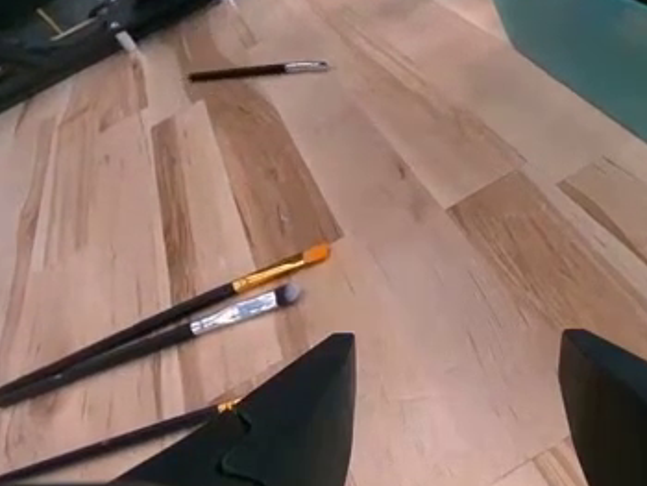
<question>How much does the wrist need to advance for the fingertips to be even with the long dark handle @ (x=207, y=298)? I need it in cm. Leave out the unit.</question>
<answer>15.4</answer>
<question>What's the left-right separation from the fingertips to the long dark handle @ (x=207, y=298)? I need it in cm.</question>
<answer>10.5 to the left</answer>
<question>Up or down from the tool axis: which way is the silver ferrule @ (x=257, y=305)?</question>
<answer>down</answer>
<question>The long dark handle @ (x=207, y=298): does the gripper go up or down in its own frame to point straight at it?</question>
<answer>down</answer>
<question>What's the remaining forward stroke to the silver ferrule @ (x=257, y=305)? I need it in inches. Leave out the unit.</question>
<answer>5.5</answer>
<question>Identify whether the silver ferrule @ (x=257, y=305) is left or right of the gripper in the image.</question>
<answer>left</answer>
